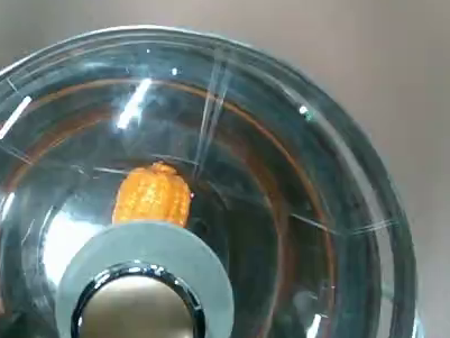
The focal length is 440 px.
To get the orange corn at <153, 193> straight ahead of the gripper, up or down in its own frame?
up
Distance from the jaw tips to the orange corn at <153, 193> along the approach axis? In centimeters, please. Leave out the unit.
9.1
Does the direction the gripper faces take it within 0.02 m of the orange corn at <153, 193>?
no
